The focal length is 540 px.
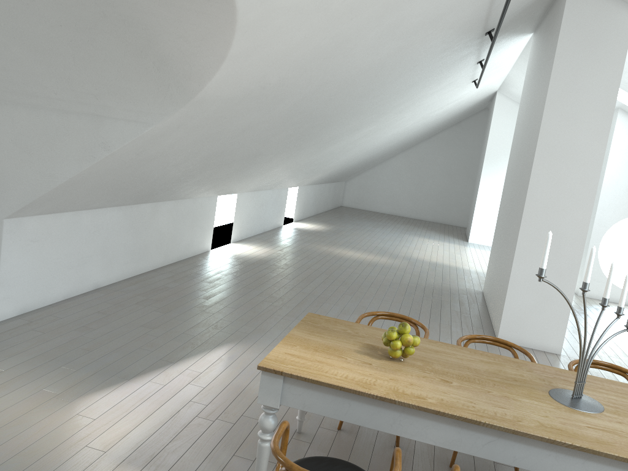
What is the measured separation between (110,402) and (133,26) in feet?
8.08

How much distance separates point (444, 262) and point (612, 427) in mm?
8680

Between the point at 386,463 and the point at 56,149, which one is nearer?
the point at 386,463

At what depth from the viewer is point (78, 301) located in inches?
217

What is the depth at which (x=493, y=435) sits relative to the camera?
2.45 m

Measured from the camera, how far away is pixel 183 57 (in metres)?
3.62

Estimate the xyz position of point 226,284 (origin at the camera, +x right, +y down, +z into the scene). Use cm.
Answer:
(-112, 84, 697)

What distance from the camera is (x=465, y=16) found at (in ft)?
17.8

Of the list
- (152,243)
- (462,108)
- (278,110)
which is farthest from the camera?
(462,108)

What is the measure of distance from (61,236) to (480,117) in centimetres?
1595

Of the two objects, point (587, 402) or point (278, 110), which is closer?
point (587, 402)

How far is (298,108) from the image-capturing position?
19.0 ft

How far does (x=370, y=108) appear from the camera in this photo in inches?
310

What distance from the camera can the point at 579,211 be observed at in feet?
19.7

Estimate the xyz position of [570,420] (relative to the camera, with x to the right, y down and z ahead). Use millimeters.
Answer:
(1211, 950, 2566)

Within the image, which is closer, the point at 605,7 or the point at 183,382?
the point at 183,382

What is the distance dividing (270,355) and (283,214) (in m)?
9.90

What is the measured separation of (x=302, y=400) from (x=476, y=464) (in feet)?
5.33

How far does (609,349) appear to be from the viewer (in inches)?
265

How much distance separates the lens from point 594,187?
19.6 feet

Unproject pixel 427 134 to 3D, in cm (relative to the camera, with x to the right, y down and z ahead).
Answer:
(359, -269, 1727)

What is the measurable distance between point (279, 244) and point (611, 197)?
6006 millimetres

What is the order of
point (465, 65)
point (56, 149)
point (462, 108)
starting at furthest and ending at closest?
point (462, 108) → point (465, 65) → point (56, 149)
